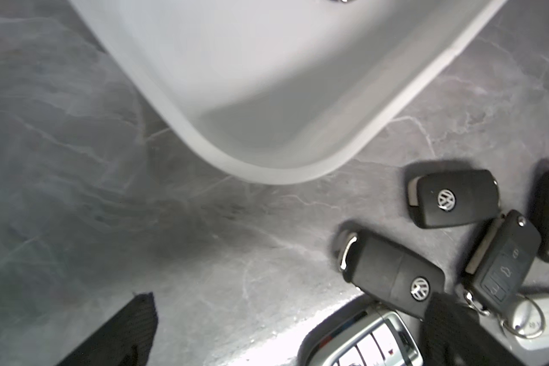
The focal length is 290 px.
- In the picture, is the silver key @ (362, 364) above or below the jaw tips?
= below
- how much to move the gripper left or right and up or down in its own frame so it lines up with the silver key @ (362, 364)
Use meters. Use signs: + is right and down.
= [0.038, 0.096]
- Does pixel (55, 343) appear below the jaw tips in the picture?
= yes
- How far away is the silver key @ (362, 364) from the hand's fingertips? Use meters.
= 0.108
